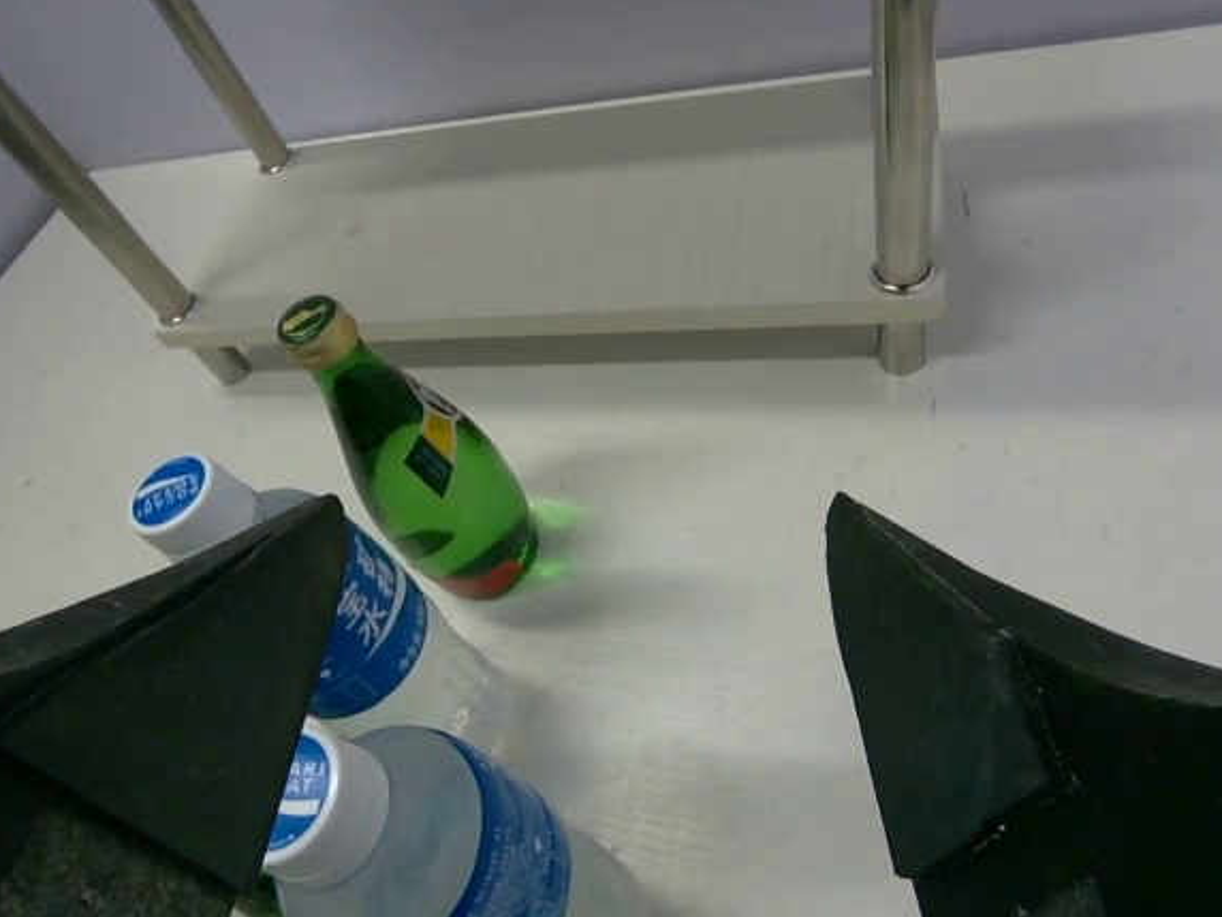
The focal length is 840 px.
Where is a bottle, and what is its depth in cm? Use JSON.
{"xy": [439, 490], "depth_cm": 37.0}
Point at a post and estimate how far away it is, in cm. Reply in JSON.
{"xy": [915, 35], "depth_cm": 31.2}
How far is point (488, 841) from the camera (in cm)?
21.1
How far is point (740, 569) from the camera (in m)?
0.414
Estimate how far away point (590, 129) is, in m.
0.565
